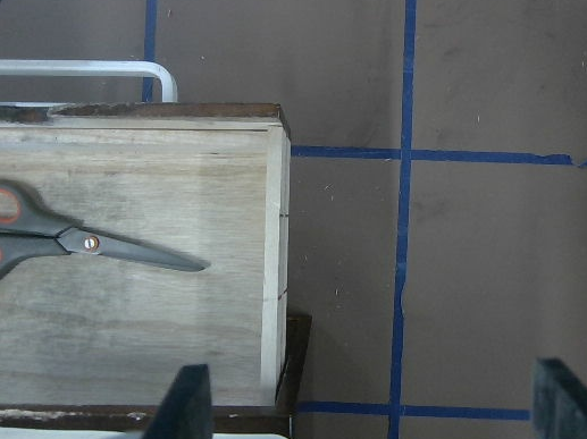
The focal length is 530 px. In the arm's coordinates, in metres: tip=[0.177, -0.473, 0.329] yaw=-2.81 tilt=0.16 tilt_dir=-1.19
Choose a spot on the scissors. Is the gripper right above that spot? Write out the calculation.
Scissors: at (14, 227)
Going straight down, the gripper lands at: (348, 266)
Offset right in the image ≈ -0.229 m
Offset up in the image ≈ 0.046 m
Image right, in the arm's axes = (cos(yaw), sin(yaw)) = (cos(-2.81), sin(-2.81)) = (-0.946, -0.326)
Image up, in the arm's axes = (-sin(yaw), cos(yaw)) = (0.326, -0.946)
Move = offset right * image right + offset up * image up = -0.229 * (-0.946, -0.326) + 0.046 * (0.326, -0.946) = (0.232, 0.031) m
New position = tip + move = (0.177, -0.473) + (0.232, 0.031) = (0.409, -0.442) m
Length of the move = sqrt(0.232^2 + 0.031^2) = 0.234 m
Lined up (within 0.02 m)? 0.234 >= 0.02, so no
